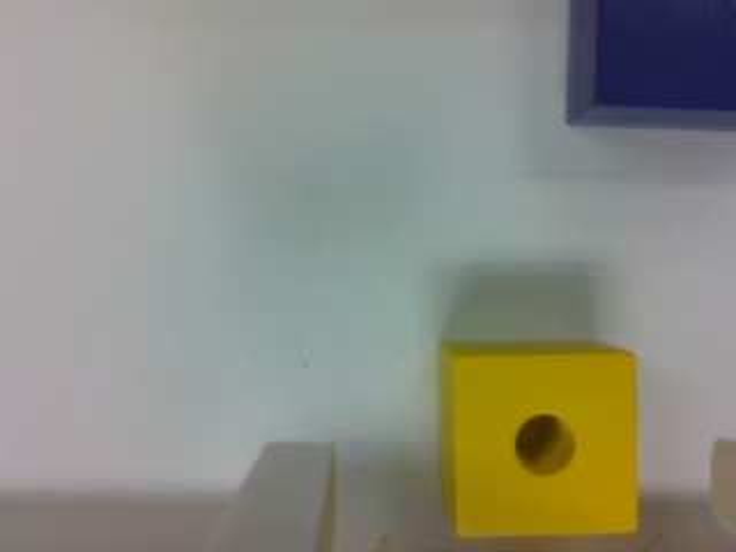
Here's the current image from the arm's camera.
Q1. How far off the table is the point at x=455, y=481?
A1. It's 3.0 centimetres up.

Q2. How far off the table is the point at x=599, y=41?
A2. Its height is 2.7 centimetres.

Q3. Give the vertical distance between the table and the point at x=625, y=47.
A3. It's 2.7 centimetres up.

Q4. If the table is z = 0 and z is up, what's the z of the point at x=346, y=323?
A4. Its height is 0.0 centimetres.

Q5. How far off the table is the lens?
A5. The camera is at 22.1 centimetres.

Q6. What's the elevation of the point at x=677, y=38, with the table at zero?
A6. Its height is 2.7 centimetres.

